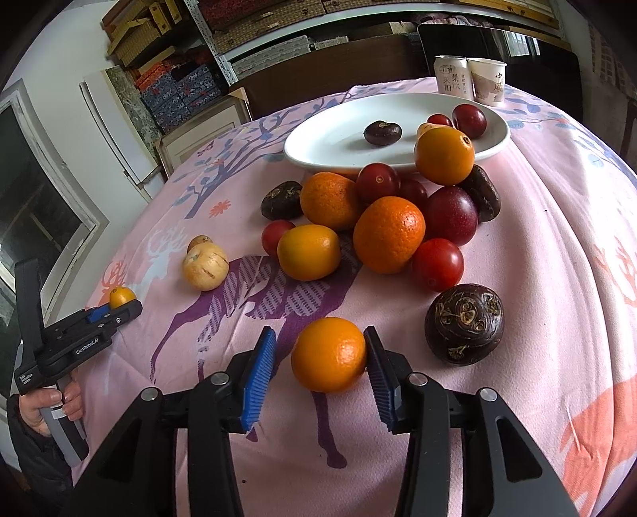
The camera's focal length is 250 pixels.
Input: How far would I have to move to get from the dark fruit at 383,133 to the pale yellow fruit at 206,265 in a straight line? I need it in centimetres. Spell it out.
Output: twenty-two centimetres
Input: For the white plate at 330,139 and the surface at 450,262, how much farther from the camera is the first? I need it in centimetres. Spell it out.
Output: seventeen centimetres
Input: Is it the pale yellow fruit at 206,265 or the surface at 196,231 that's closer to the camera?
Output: the pale yellow fruit at 206,265
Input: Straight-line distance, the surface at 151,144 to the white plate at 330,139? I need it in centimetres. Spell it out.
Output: one hundred forty-seven centimetres
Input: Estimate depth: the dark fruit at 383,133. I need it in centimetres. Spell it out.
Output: twenty-three centimetres
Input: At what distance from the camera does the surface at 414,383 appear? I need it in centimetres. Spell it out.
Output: seven centimetres
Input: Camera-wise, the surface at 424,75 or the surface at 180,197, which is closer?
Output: the surface at 180,197
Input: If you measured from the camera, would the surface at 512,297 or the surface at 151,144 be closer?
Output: the surface at 512,297
